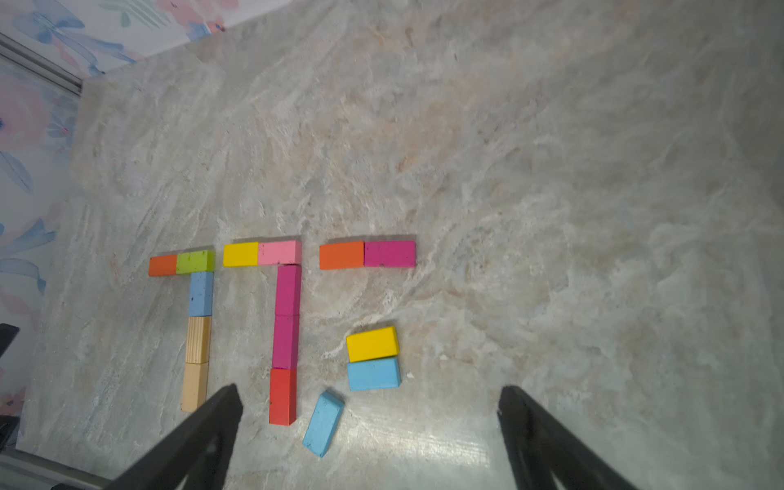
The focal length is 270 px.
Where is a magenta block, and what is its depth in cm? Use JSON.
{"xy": [385, 254], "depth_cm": 32.6}
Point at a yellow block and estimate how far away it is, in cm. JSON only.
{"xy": [374, 344], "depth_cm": 31.4}
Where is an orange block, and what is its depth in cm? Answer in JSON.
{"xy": [339, 256], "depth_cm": 34.2}
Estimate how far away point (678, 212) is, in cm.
25.9
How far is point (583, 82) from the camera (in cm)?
30.2
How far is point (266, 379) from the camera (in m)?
0.361
